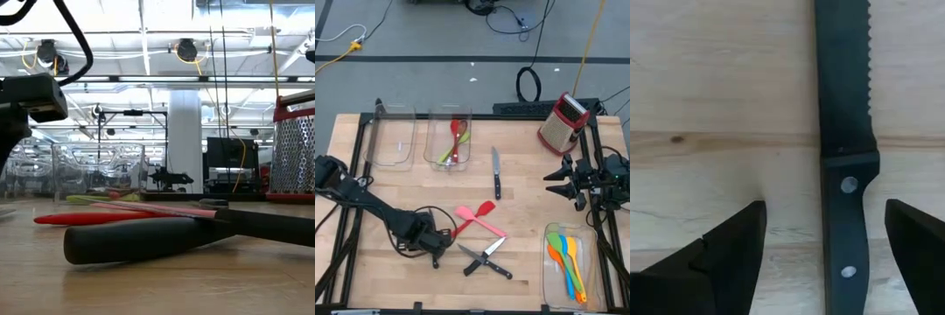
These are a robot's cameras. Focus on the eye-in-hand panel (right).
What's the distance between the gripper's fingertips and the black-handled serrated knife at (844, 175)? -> 0.022 m
